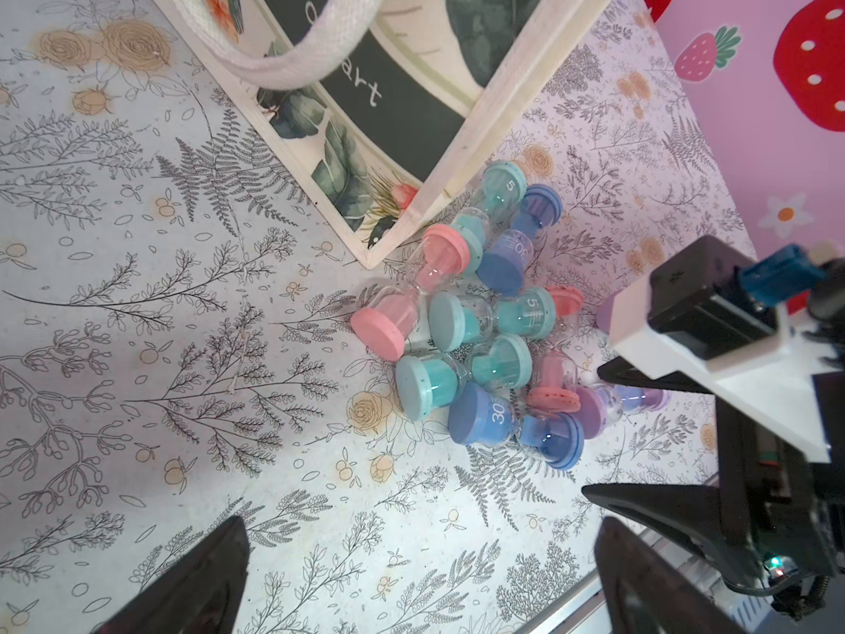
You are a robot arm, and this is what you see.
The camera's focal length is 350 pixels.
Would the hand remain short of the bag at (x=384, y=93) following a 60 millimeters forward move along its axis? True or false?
true
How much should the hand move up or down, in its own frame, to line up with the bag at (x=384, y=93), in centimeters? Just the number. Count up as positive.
10.7
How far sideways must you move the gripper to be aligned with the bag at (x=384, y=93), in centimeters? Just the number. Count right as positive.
-2.3
